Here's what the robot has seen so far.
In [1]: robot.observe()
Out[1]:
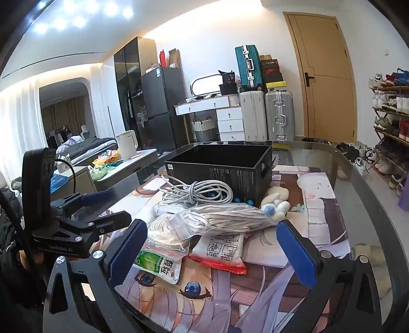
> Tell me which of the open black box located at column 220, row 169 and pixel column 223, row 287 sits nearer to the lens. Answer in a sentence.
Pixel column 223, row 287 is closer.
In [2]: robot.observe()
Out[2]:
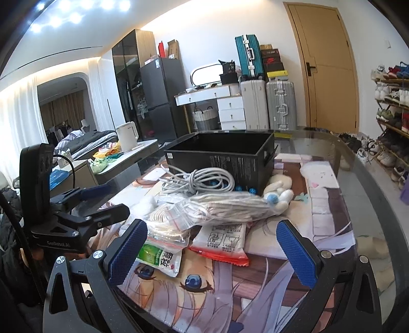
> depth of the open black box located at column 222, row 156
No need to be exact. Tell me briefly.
About 221 mm.
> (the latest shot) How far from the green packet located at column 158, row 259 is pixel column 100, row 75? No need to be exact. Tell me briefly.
Best guess: 4204 mm.
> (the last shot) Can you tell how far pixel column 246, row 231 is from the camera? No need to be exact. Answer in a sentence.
It's 175 mm away.
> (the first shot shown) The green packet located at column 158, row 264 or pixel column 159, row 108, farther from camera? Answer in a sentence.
Pixel column 159, row 108 is farther.
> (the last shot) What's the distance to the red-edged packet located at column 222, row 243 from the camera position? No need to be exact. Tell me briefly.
Around 145 mm.
